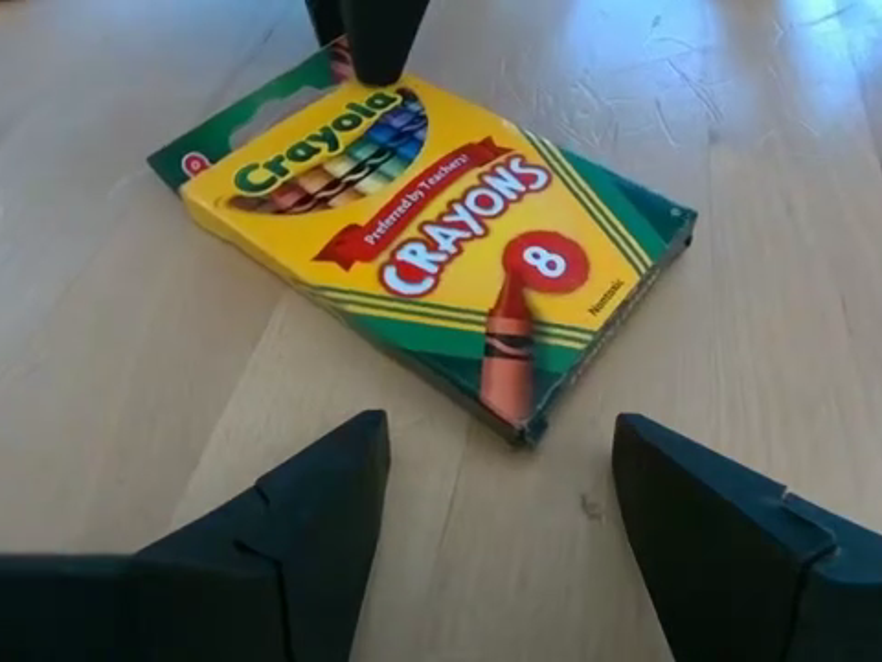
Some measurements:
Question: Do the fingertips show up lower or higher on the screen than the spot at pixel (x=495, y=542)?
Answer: In the photo, the fingertips appear higher than the spot at pixel (x=495, y=542).

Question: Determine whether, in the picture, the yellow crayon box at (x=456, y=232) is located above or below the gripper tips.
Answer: In the picture, the yellow crayon box at (x=456, y=232) is above the gripper tips.

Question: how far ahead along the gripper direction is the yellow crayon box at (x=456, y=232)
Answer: The yellow crayon box at (x=456, y=232) is 0.030 metres ahead.

